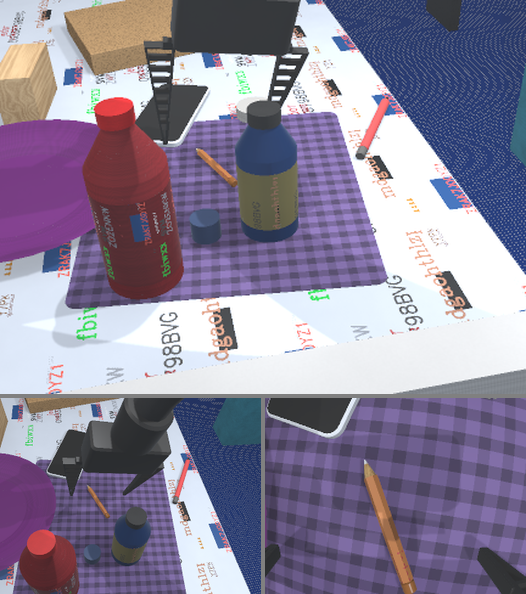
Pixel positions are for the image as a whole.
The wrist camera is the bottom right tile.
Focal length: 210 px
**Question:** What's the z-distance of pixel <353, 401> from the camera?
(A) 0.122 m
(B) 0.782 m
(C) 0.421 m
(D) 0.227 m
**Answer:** A

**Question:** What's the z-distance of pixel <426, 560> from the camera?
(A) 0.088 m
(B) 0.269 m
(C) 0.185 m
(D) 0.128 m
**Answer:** D

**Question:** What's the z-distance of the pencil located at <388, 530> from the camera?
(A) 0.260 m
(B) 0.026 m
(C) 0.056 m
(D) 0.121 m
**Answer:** D

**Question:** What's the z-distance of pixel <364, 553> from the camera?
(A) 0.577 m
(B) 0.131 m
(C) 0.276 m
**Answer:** B

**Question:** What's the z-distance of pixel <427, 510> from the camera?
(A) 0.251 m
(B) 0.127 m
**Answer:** B

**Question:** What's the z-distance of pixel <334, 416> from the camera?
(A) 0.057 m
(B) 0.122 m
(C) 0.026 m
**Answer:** B

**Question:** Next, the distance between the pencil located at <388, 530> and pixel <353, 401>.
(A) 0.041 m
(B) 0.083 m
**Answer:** B

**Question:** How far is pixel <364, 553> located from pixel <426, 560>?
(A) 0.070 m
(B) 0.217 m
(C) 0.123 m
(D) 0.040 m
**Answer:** D

